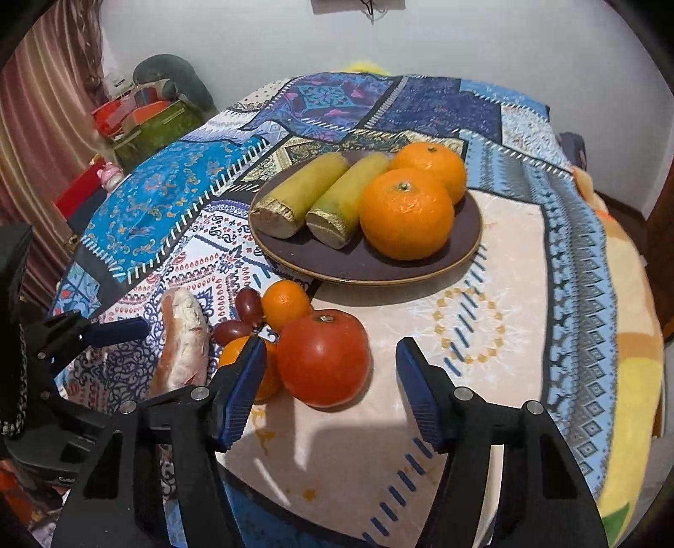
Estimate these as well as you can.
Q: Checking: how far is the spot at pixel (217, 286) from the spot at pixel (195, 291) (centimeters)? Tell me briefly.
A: Close to 2.2 centimetres.
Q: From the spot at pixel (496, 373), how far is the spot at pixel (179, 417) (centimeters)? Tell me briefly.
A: It comes to 15.9 centimetres.
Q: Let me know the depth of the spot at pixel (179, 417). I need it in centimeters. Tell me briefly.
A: Depth: 6.1 centimetres.
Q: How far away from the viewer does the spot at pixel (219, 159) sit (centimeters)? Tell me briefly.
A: Estimated at 31.3 centimetres.
